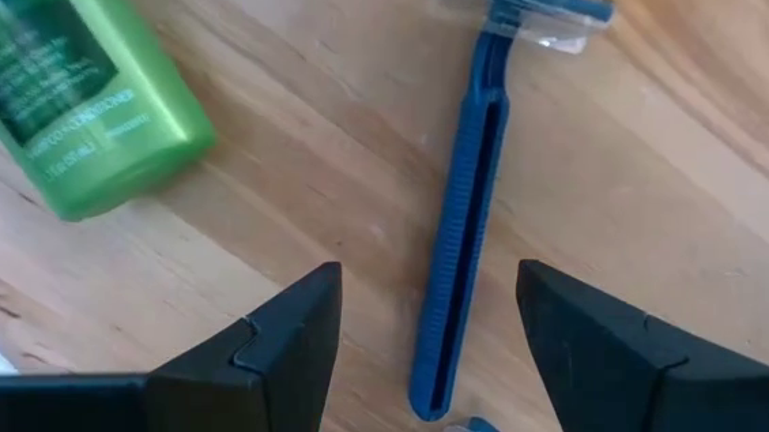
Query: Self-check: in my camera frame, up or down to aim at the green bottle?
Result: up
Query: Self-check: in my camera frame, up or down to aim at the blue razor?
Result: up
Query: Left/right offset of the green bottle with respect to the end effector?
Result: 75 millimetres left
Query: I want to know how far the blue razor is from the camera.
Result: 105 millimetres
